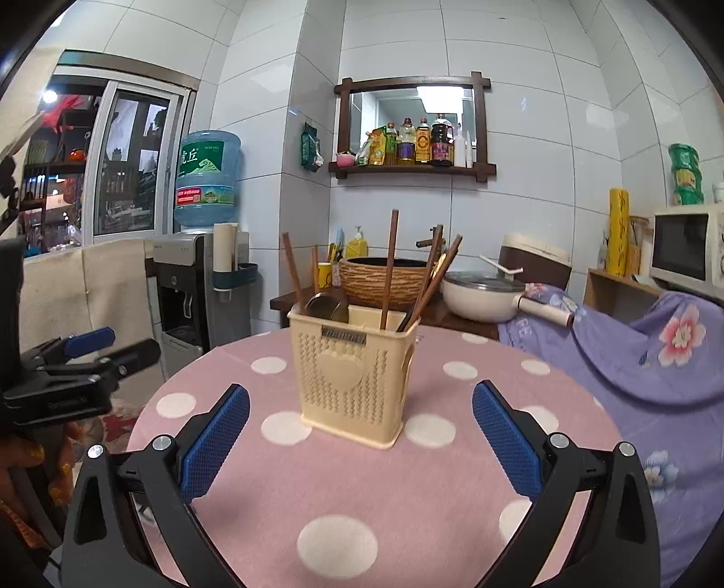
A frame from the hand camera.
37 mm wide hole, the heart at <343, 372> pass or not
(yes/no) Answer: no
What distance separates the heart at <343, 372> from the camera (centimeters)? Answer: approximately 30.0 cm
